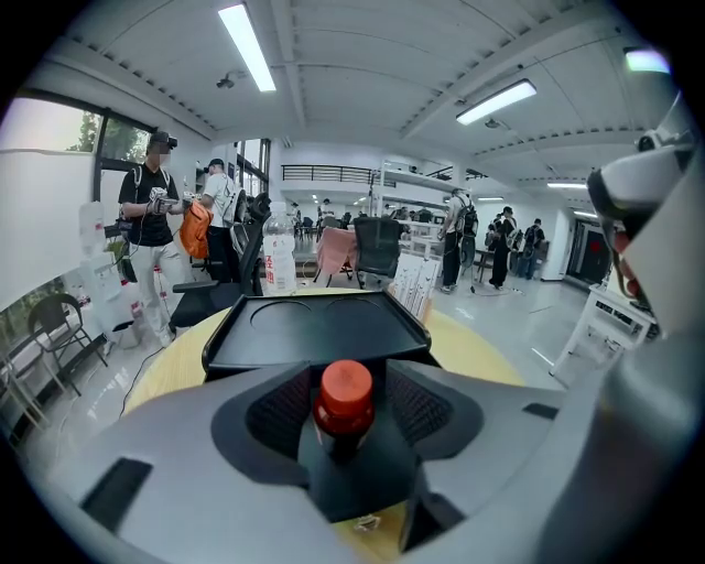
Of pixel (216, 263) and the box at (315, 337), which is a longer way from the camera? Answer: Pixel (216, 263).
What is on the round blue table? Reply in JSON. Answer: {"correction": "the round table is yellow, not blue", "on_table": ["black tray", "clear plastic bottle", "printed card or sheet"]}
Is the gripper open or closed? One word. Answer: Open
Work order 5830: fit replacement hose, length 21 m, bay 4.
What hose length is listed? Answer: 21 m
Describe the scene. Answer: A wide, bright room with a white ceiling and strip lights is seen through a fisheye lens, with a gripper in the foreground above a round yellow table. A black tray sits on the table, and several people stand around the room, some wearing backpacks. Chairs, shelves and an upper level with a railing are visible farther back.
